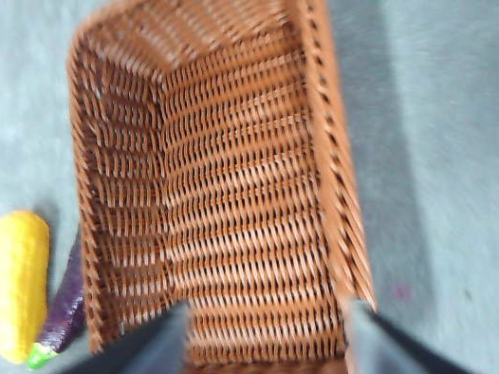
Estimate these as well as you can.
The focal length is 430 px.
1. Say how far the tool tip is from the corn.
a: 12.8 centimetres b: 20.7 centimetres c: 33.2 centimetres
c
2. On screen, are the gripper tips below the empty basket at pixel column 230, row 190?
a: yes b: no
a
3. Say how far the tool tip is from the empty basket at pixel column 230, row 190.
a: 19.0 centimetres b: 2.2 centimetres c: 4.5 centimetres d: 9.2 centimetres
a
